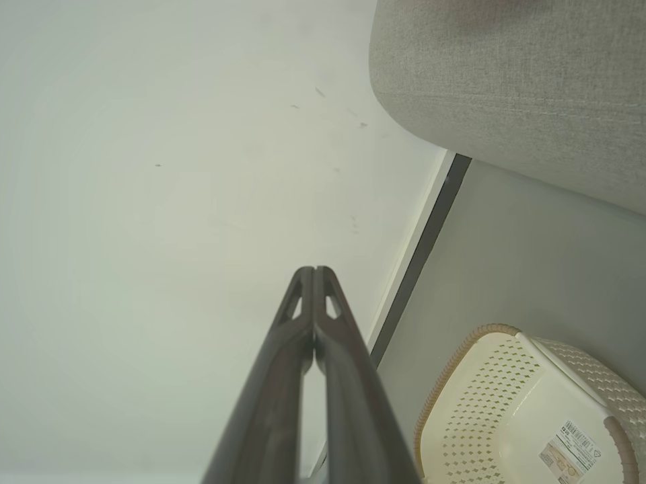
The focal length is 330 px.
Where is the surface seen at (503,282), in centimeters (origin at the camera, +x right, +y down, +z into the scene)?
(32.2, 6.9, 57.7)

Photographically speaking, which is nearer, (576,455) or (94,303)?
(576,455)

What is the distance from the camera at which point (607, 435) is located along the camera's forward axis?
15.08 inches

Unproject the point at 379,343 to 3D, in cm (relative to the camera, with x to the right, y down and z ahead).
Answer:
(15.3, 26.0, 85.7)

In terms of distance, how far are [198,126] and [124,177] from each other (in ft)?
0.510

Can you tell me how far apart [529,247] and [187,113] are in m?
0.602

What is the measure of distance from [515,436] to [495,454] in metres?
0.048

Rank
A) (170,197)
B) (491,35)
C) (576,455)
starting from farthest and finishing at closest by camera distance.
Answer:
1. (170,197)
2. (576,455)
3. (491,35)

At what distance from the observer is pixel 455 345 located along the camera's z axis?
65.7 centimetres

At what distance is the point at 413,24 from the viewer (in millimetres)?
308

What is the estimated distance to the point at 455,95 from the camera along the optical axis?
27.0cm

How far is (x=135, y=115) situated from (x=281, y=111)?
23.3 centimetres

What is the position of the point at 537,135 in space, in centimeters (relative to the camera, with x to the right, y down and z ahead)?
(13.9, -7.0, 21.4)

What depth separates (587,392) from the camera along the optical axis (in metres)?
0.297

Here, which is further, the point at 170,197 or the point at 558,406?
the point at 170,197

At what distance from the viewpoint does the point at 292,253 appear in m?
0.705

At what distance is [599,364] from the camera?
1.268ft

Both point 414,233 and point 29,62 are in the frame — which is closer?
point 29,62

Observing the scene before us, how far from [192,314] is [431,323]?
0.533 meters

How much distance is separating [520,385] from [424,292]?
0.314m

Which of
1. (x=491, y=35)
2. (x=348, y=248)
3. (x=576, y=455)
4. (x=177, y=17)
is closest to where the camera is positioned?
(x=491, y=35)

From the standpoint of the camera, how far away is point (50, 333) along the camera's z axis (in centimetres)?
67.0

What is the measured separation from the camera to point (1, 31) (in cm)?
45.7
